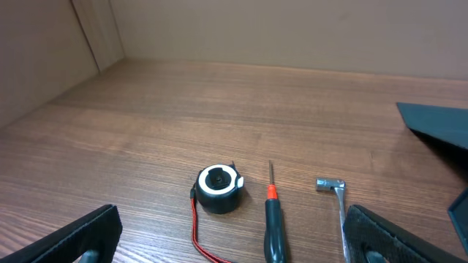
Input: From the TCP, which is closer: the round black tape reel @ [220, 181] or the screwdriver @ [275, 243]? Reply in plain English.
Output: Looking at the round black tape reel @ [220, 181] and the screwdriver @ [275, 243], the one closer to the robot's fingers is the screwdriver.
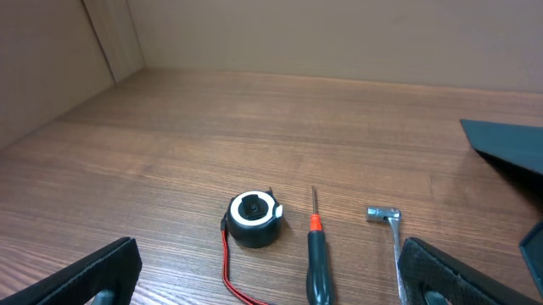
Input: From the TCP, which is closer: the round black tape reel @ [255, 210] or the screwdriver @ [319, 286]? Reply in plain English.
Output: Looking at the round black tape reel @ [255, 210] and the screwdriver @ [319, 286], the one closer to the robot's fingers is the screwdriver.
